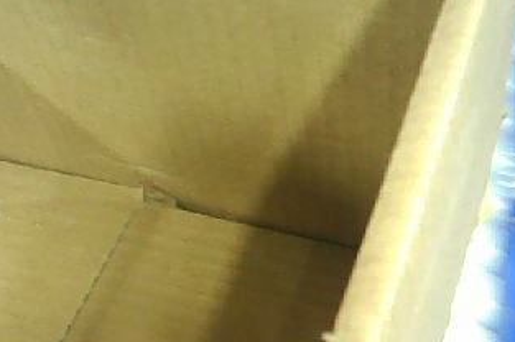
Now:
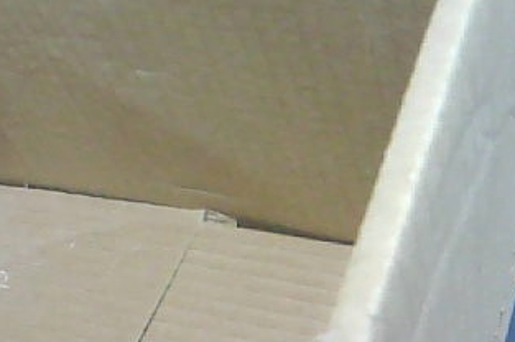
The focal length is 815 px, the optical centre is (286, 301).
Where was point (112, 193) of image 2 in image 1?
[47, 162]
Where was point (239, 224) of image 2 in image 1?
[179, 205]
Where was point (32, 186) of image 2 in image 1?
out of view
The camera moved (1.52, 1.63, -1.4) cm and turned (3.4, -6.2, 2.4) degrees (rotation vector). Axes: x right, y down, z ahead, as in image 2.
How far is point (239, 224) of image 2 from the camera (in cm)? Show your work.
Same point in image 1: (179, 205)
Lens distortion: small
Corrected for the turn = (179, 205) rotated by (-3.4, 6.2, -2.4) degrees = (265, 257)
Parallax in y = 257 - 224 = 33 px
Pixels from centre = 257 - 301 = -44 px
Depth = (focal length × move down - pixels from centre × move ahead) / parallax = (815 × 1.63 - (-44) × (-1.4)) / 33 = (1328.45 - 61.6) / 33 = 1266.85 / 33 = 38.4 cm
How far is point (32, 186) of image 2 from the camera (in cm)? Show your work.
Same point in image 1: out of view, so can't triangulate
Depth ≈ 42.6 cm
